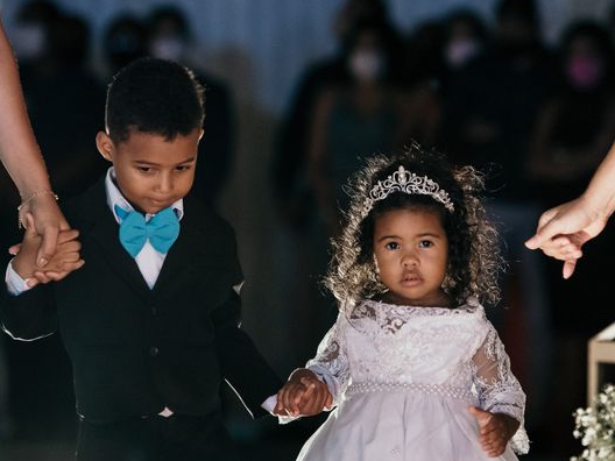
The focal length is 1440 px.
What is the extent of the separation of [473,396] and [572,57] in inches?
130

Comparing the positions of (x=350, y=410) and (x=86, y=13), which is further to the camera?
(x=86, y=13)

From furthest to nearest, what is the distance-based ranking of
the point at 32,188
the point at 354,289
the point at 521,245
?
the point at 521,245 → the point at 354,289 → the point at 32,188

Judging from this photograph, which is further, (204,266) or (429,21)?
(429,21)

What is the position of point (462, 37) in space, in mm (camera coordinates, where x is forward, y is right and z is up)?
(6986, 754, 934)

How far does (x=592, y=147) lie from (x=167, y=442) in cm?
350

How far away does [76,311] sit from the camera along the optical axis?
3.88m

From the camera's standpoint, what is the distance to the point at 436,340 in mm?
3909

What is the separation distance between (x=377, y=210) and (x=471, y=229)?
0.28 m

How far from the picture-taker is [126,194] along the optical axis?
3.93 meters

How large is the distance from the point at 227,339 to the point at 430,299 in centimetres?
58

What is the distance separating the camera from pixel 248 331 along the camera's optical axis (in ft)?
23.5

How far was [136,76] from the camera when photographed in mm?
4023

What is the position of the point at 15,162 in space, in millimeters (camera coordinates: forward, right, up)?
(3424, -691, 161)

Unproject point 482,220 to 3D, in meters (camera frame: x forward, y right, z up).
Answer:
(4.24, 0.51, 0.03)

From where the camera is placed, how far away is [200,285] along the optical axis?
3.97 meters

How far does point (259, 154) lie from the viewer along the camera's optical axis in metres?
7.28

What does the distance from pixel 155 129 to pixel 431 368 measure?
0.98 metres

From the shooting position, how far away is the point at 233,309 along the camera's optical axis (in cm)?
405

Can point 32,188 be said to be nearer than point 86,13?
Yes

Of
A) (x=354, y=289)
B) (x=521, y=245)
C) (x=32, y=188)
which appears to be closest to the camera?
(x=32, y=188)

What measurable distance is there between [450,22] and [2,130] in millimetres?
4009

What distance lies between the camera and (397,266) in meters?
3.96
